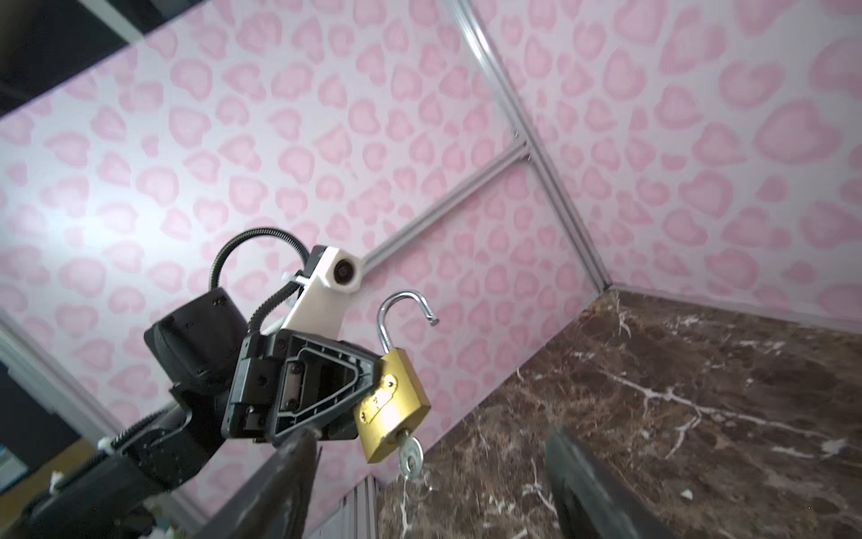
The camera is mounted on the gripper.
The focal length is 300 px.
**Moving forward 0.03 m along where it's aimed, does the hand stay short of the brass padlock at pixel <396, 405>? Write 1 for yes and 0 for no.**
1

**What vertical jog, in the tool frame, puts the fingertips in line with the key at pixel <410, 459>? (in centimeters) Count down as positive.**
6.8

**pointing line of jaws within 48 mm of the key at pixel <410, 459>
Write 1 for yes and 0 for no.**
0

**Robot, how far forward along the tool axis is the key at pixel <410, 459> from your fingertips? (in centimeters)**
3.9

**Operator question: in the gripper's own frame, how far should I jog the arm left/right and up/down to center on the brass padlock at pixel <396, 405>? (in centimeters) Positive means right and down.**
(-1.6, 4.9)

